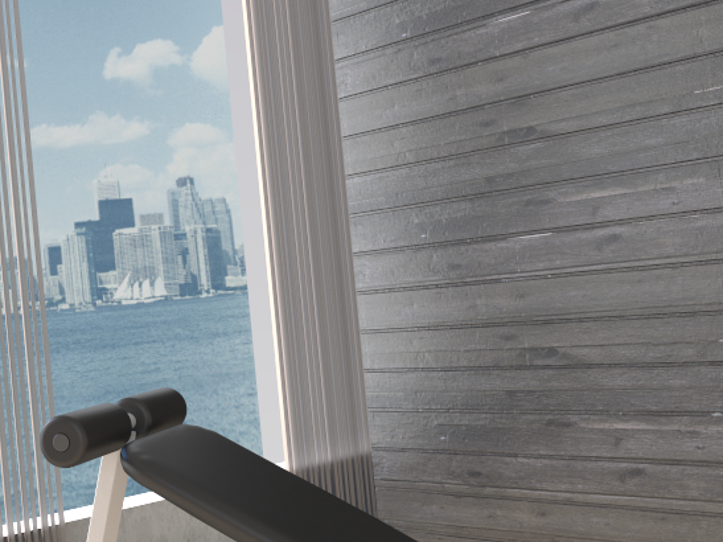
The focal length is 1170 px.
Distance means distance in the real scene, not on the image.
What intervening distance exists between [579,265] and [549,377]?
0.33m

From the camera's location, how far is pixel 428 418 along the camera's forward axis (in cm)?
363

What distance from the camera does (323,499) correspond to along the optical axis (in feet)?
6.59

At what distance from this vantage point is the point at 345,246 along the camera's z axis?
14.6 ft

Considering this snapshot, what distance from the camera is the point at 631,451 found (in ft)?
10.4

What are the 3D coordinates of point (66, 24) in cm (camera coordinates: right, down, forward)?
(-821, -687, 3217)

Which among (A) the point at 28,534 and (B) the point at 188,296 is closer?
(A) the point at 28,534

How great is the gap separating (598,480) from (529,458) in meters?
0.22

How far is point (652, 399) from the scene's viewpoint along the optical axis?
3106 mm

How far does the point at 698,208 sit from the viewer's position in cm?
299

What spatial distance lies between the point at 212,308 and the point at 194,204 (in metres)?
3.00

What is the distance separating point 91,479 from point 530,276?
98.9 ft

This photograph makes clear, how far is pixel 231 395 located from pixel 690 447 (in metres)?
30.5

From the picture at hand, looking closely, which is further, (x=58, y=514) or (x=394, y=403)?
(x=394, y=403)

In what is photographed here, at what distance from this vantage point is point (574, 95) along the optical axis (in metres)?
3.21

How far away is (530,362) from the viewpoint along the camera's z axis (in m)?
3.36

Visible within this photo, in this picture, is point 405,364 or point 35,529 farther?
point 405,364

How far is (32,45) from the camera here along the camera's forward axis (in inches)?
1254

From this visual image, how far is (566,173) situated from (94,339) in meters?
30.0

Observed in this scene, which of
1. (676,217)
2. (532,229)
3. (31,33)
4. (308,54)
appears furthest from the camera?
(31,33)

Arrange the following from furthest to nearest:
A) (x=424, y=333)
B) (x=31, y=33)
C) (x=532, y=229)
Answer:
(x=31, y=33)
(x=424, y=333)
(x=532, y=229)

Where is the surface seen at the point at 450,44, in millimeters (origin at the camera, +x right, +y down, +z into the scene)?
(260, -670, 3493)

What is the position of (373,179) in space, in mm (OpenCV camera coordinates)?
(36, -291, 3732)
